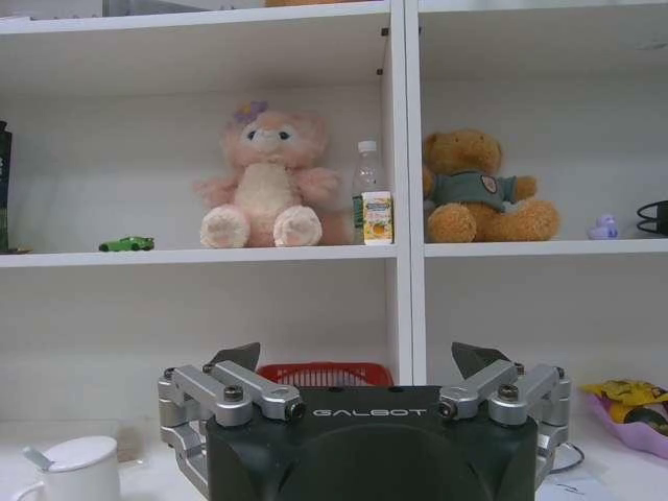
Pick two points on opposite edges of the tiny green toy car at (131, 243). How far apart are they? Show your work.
Physical size ≈ 8.1 cm
Opposite edges: (100, 244), (153, 243)
Apparent size = √((153 − 100)² + (244 − 243)²) = 53 px
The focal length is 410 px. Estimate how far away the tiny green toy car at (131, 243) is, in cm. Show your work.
Depth = focal length × physical size ÷ apparent size = 410 × 8.1 ÷ 53 = 62.7 cm
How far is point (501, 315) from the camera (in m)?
0.816
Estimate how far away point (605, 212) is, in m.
0.805
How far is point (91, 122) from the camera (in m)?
0.836
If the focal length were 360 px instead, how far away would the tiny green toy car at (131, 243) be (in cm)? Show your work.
Depth = focal length × physical size ÷ apparent size = 360 × 8.1 ÷ 53 = 55.0 cm
